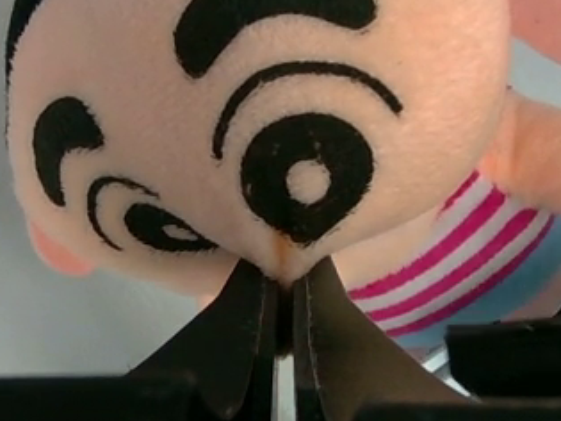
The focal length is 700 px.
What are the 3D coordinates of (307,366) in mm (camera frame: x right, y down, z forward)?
(3, 18, 83)

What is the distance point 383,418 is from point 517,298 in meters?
0.14

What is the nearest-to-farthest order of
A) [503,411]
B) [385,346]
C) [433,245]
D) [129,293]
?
[503,411]
[385,346]
[433,245]
[129,293]

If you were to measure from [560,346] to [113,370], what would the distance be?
26.1cm

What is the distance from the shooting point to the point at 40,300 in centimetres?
34.7

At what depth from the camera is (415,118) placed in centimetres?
11.1

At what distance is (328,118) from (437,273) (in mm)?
68

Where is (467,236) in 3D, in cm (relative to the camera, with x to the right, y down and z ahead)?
(4.2, 0.6, 15.7)

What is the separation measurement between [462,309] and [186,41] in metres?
0.10

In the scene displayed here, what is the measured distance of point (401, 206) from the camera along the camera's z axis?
0.390 feet

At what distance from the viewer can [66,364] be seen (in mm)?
360

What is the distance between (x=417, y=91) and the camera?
0.11 meters

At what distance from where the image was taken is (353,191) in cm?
11.4

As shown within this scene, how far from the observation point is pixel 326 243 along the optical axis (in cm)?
11.9

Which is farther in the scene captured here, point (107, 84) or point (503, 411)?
point (107, 84)

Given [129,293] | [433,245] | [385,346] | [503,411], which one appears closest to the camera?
[503,411]

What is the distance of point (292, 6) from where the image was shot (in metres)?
0.10

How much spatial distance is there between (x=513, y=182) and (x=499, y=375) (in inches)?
1.94

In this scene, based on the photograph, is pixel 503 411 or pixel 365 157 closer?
pixel 503 411

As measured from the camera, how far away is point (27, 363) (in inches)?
13.96

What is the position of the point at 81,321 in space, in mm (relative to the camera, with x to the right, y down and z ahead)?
(-101, 56, 355)

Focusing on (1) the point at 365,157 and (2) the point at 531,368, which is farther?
(2) the point at 531,368
